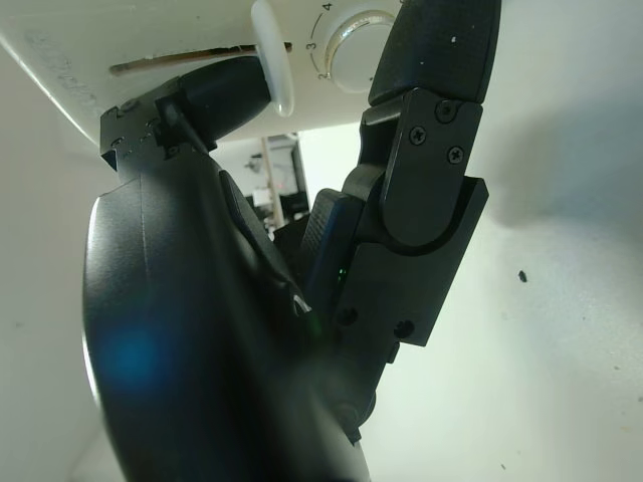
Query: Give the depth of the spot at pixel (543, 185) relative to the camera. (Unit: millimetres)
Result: around 94 millimetres
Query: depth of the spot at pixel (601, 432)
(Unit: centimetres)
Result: around 9.2 centimetres
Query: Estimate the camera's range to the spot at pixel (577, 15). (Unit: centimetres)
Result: around 7.3 centimetres
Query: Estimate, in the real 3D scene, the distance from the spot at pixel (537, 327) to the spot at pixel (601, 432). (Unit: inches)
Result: around 1.4 inches
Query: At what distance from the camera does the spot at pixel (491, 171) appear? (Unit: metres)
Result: around 0.111 metres
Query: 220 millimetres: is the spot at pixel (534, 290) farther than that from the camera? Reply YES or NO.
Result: NO
